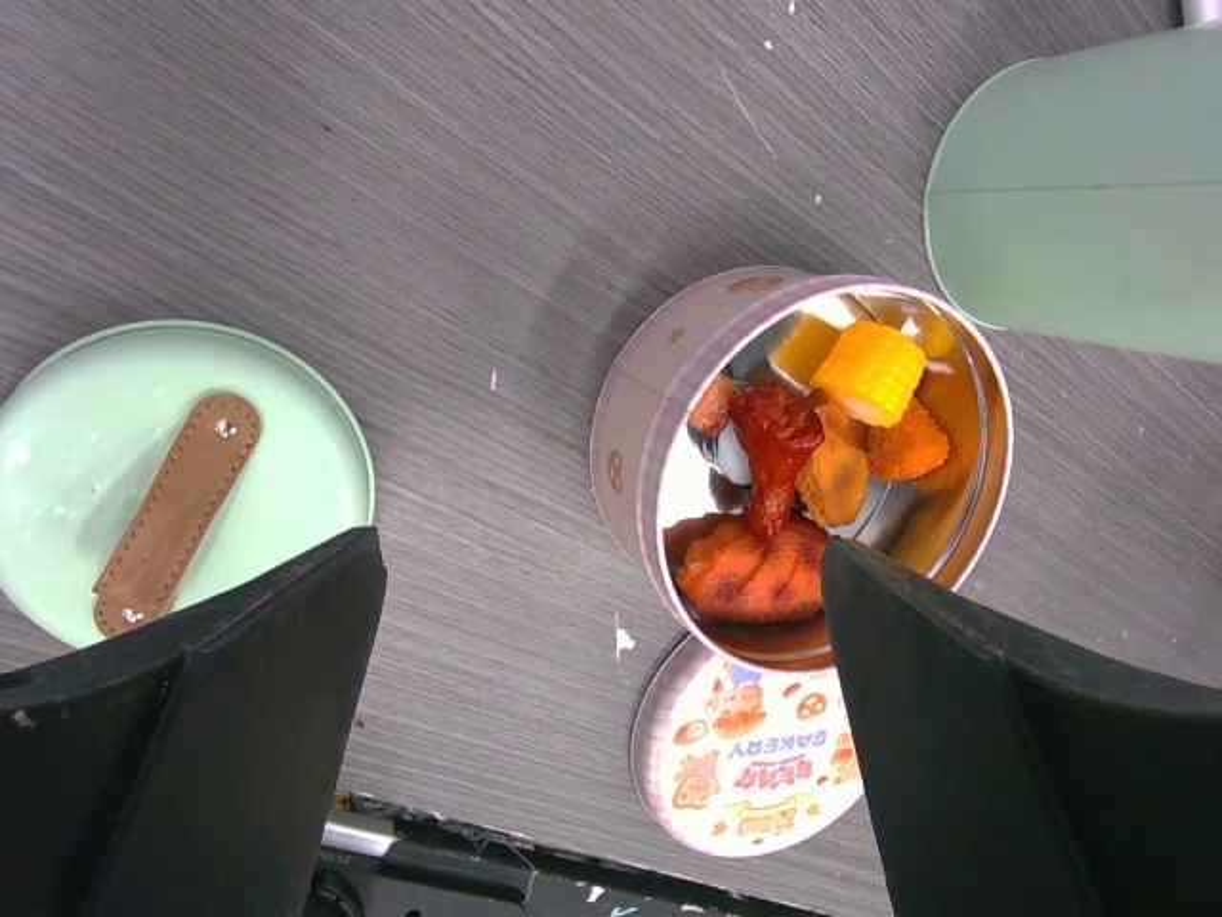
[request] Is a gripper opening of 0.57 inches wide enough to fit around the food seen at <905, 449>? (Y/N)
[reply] N
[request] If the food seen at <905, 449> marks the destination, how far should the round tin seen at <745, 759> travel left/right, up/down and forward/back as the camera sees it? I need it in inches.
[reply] Right: 2.0 inches / up: 5.3 inches / back: 2.0 inches
